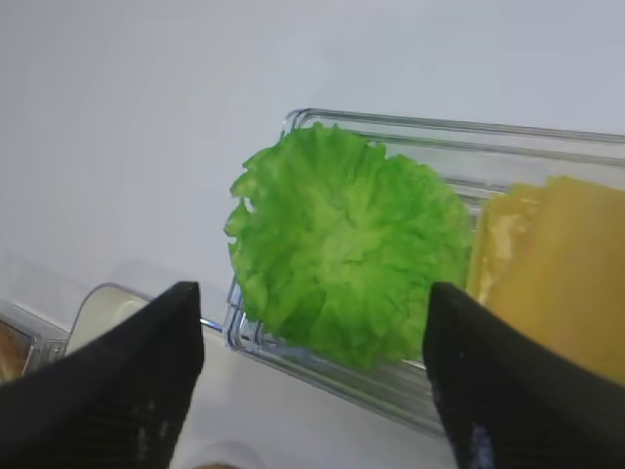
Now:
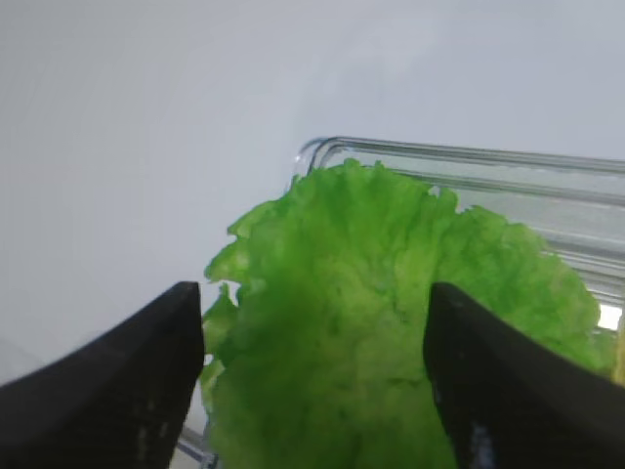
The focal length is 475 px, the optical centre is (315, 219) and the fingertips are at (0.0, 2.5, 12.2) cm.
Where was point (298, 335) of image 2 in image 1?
[287, 228]
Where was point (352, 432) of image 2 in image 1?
[320, 290]
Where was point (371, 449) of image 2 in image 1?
[332, 300]
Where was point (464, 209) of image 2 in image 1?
[390, 156]
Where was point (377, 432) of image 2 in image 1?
[336, 291]
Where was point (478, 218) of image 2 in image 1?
[399, 161]
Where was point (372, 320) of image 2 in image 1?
[333, 225]
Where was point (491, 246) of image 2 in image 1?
[406, 178]
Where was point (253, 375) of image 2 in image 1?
[260, 250]
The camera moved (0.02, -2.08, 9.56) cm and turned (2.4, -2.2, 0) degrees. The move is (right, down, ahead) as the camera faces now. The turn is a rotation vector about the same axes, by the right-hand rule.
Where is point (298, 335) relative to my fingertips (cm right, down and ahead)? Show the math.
Same point in image 1: (287, 228)
Lens distortion: small
Corrected for the turn = (287, 228) rotated by (-2.4, 2.2, 0) degrees = (305, 248)
Parallax in y = 248 - 335 = -87 px
Pixels from centre = 248 - 219 = 29 px
Depth = (focal length × move down - pixels from centre × move ahead) / parallax = (475 × (-2.08) - 29 × 9.56) / (-87) = (-988 - 277.24) / (-87) = -1265.24 / (-87) = 14.5 cm
Right of the camera = (x - centre x) × depth / focal length = (298 - 315) × 14.5 / 475 = -0.5 cm
Down from the camera = (y - centre y) × depth / focal length = (335 - 219) × 14.5 / 475 = 3.5 cm
From the fingertips = (right, down, depth) - fingertips = (-0.5, 3.5, 14.5) - (0.0, 2.5, 12.2) = (-0.5, 1.0, 2.3) cm
Would closing now pinch that exact spot? no
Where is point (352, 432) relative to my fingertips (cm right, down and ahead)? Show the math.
Same point in image 1: (320, 290)
Lens distortion: small
Corrected for the turn = (320, 290) rotated by (-2.4, 2.2, 0) degrees = (338, 311)
Parallax in y = 311 - 432 = -121 px
Pixels from centre = 311 - 219 = 92 px
Depth = (focal length × move down - pixels from centre × move ahead) / parallax = (475 × (-2.08) - 92 × 9.56) / (-121) = (-988 - 879.52) / (-121) = -1867.52 / (-121) = 15.4 cm
Right of the camera = (x - centre x) × depth / focal length = (352 - 315) × 15.4 / 475 = 1.2 cm
Down from the camera = (y - centre y) × depth / focal length = (432 - 219) × 15.4 / 475 = 6.9 cm
From the fingertips = (right, down, depth) - fingertips = (1.2, 6.9, 15.4) - (0.0, 2.5, 12.2) = (1.2, 4.4, 3.2) cm
Would closing now pinch that exact spot? no
